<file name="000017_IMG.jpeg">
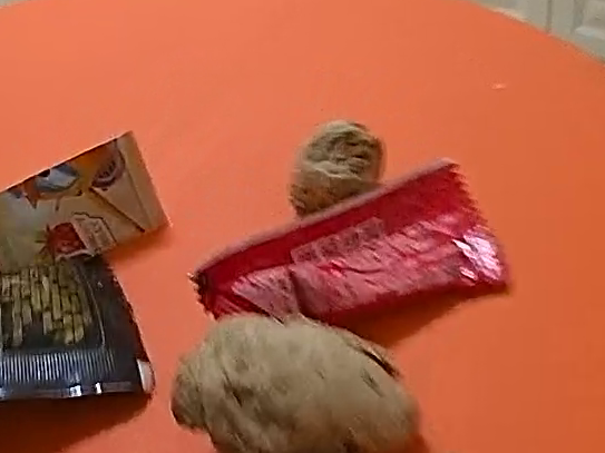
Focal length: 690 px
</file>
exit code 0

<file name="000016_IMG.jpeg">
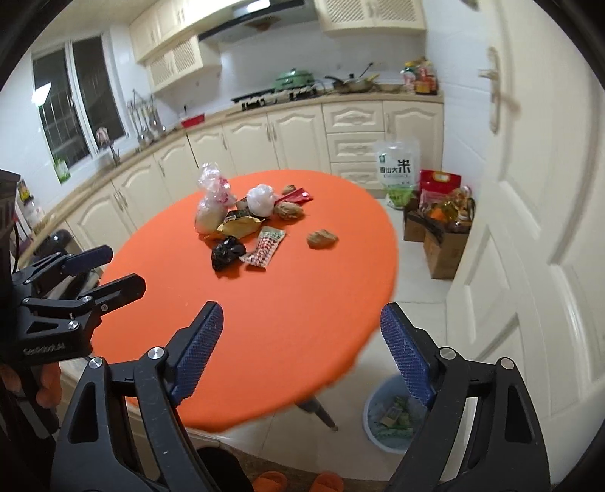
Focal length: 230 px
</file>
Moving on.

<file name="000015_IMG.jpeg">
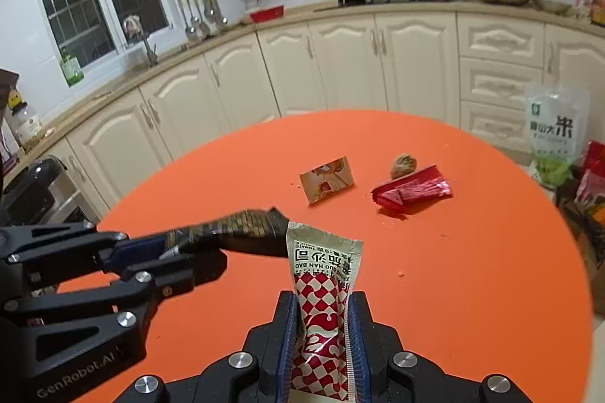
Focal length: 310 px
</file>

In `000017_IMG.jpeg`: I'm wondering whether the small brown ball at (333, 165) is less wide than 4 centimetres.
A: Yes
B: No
A
